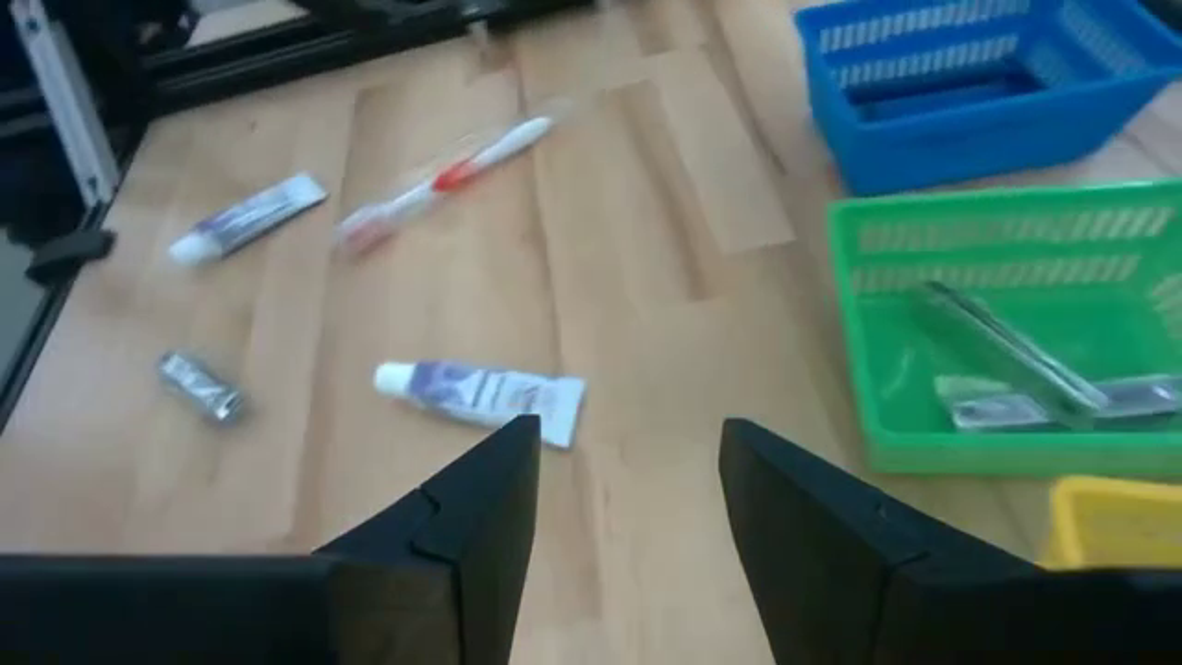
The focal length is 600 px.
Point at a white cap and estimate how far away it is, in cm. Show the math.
Position in the image: (194, 250)
Opposite edges: (172, 256), (214, 242)
Span in the image = sqrt((214 - 172)^2 + (256 - 242)^2) = 44 px
True span: about 2.9 cm
Depth = focal length * true span / span in the image = 600 * 2.9 / 44 = 39.5 cm
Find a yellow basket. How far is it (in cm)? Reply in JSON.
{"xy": [1114, 516], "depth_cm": 17.9}
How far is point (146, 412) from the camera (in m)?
0.33
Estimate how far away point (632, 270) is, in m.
0.33
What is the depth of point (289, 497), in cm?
28.7
